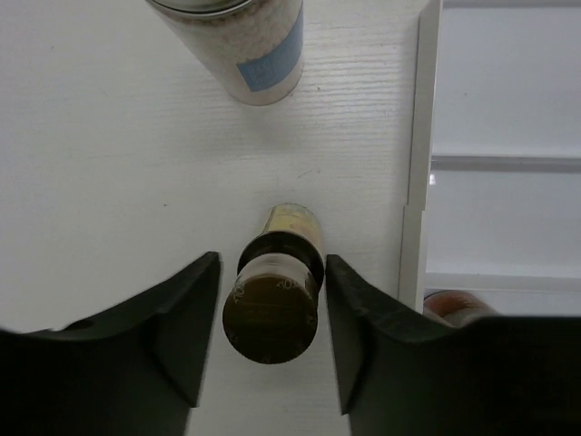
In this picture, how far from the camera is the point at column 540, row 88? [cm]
22.8 cm.
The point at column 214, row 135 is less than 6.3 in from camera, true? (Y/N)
N.
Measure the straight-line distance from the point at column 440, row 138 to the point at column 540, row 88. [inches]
2.7 in.
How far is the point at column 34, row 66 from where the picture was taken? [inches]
9.7 in.
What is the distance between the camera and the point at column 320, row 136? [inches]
9.5 in.
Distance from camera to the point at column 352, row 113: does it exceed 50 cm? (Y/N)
N.
